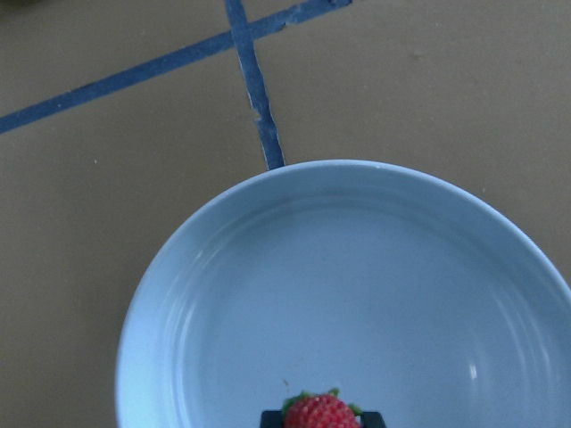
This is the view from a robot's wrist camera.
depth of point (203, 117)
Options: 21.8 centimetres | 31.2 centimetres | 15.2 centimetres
21.8 centimetres
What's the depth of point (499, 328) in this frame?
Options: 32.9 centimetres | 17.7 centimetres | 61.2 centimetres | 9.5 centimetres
17.7 centimetres
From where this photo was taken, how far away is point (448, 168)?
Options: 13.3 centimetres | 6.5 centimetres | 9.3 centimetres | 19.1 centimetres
19.1 centimetres
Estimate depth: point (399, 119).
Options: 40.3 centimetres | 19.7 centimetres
19.7 centimetres
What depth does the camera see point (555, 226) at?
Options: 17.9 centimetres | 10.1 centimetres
17.9 centimetres
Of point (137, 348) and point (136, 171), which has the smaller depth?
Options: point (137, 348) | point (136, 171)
point (137, 348)
